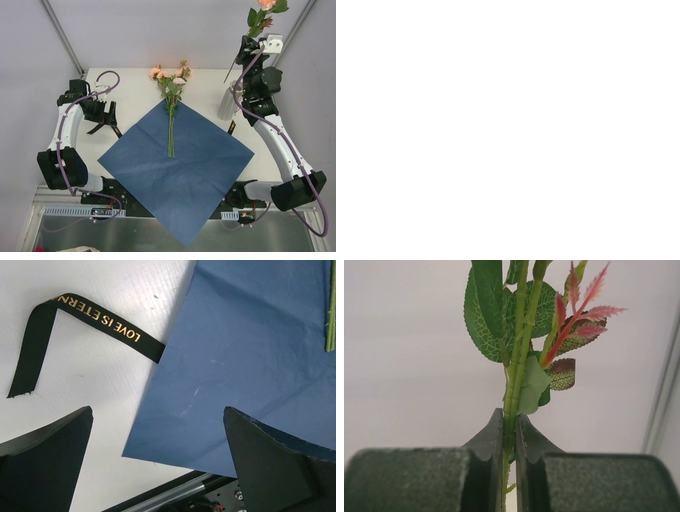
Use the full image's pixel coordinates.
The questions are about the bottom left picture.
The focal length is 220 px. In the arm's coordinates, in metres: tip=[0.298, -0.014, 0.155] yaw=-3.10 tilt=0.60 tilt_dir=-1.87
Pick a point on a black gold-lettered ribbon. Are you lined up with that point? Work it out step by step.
Black gold-lettered ribbon: at (104, 323)
Going straight down, the gripper lands at: (140, 359)
Offset right in the image ≈ -0.040 m
Offset up in the image ≈ 0.046 m
Image right, in the arm's axes = (cos(yaw), sin(yaw)) = (cos(-3.10), sin(-3.10)) = (-0.999, -0.042)
Image up, in the arm's axes = (-sin(yaw), cos(yaw)) = (0.042, -0.999)
Move = offset right × image right + offset up × image up = -0.040 × (-0.999, -0.042) + 0.046 × (0.042, -0.999) = (0.042, -0.044) m
New position = tip + move = (0.298, -0.014) + (0.042, -0.044) = (0.340, -0.058) m
Length of the move = √(0.042² + (-0.044)²) = 0.061 m
Lined up (within 0.02 m)? 0.061 ≥ 0.02, so no
